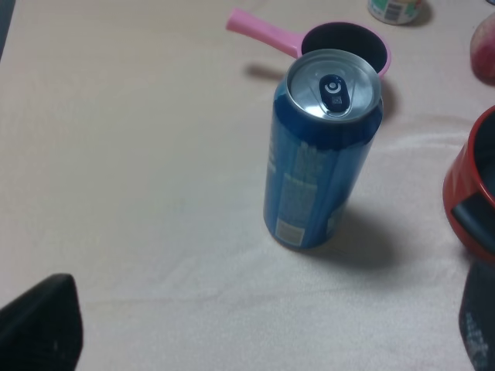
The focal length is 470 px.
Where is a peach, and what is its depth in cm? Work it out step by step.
Location: (483, 38)
Endpoints: (482, 21), (482, 79)
Span in pixels = 79 − 21 = 58 px
Physical span ≈ 6.0 cm
Distance from the camera = focal length × physical span ÷ span in pixels = 470 × 6.0 ÷ 58 = 48.6 cm
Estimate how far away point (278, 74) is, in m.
0.504
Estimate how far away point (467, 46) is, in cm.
53.8
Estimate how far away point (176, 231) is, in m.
0.399
